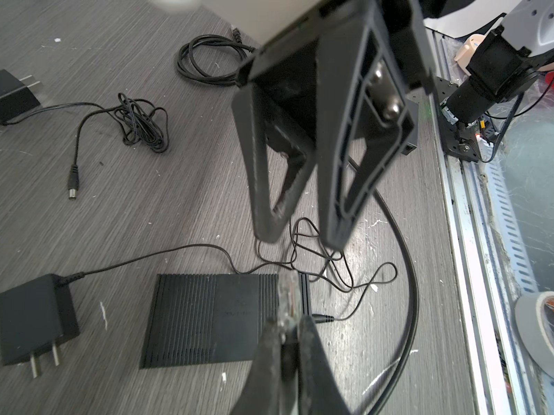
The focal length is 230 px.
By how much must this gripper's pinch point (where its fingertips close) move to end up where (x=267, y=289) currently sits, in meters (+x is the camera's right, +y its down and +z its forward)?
(-0.012, 0.025, 0.128)

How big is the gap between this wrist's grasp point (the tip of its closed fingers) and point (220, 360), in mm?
130

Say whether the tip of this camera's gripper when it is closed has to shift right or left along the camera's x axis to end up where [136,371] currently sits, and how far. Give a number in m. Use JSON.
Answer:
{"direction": "left", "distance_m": 0.121}

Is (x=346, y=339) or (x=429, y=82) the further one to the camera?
(x=346, y=339)

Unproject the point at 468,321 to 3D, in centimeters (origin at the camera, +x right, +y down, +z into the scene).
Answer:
(23.4, 12.9, 27.6)

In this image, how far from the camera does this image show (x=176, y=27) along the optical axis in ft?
1.29

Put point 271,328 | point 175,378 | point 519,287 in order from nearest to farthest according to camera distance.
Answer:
point 271,328
point 175,378
point 519,287

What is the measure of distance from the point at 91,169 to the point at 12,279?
11.3cm

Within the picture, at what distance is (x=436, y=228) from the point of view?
1.066 ft

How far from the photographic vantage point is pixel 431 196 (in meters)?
0.35

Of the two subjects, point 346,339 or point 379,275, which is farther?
point 379,275

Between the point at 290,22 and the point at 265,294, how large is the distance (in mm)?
196

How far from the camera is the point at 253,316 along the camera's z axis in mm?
212

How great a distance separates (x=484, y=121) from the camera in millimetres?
445

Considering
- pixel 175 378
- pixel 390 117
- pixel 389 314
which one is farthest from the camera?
pixel 389 314

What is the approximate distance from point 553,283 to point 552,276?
1.0cm

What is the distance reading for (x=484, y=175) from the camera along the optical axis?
0.39m

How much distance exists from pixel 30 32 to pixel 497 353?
712mm

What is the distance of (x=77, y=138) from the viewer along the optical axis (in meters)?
0.27

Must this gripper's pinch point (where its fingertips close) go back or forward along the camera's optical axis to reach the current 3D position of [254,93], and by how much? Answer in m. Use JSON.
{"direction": "forward", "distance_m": 0.027}

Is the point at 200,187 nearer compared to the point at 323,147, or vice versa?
the point at 323,147

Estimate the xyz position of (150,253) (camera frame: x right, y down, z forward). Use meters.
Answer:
(-0.127, 0.043, 0.243)

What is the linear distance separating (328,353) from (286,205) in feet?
0.58

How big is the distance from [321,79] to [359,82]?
0.01 meters

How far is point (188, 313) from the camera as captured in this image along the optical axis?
8.06 inches

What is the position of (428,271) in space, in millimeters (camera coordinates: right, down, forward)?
(197, 77, 295)

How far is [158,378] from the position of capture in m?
0.21
